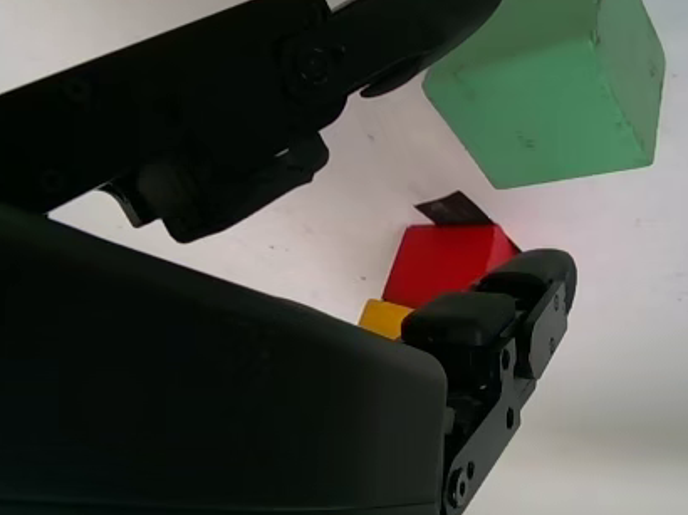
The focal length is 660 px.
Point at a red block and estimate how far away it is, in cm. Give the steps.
Location: (438, 259)
Edges: (389, 276), (504, 233)
Span in pixels = √((504 - 389)² + (276 - 233)²) = 123 px
Real span ≈ 5.6 cm
Depth = focal length · real span / span in pixels = 660 · 5.6 / 123 = 30.0 cm
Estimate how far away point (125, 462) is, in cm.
5.6
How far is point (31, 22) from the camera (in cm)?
29.7
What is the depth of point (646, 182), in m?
0.25
